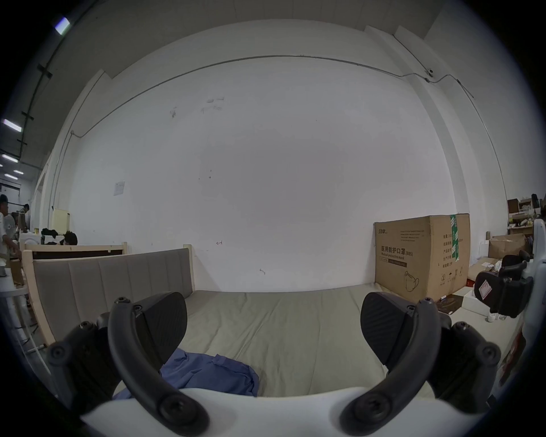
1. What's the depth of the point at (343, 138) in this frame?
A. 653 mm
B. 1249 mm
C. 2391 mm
B
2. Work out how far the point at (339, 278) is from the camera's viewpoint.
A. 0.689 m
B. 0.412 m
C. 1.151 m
C
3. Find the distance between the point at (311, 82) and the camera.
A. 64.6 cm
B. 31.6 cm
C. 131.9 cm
C
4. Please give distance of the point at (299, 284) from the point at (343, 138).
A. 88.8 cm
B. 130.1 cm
B
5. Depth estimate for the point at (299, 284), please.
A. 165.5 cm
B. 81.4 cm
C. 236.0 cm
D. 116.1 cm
D
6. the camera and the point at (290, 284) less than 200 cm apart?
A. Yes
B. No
A
